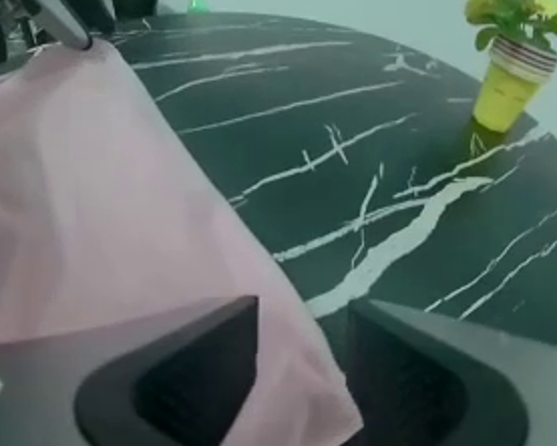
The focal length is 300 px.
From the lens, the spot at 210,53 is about thirty-five centimetres away.
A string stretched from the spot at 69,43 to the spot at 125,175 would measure nineteen centimetres.
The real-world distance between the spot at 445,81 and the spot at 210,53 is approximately thirty-three centimetres.
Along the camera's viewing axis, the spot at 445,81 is thirty-five centimetres out.
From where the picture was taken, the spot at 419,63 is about thirty-nine centimetres away.
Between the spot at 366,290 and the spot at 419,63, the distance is thirty-nine centimetres.
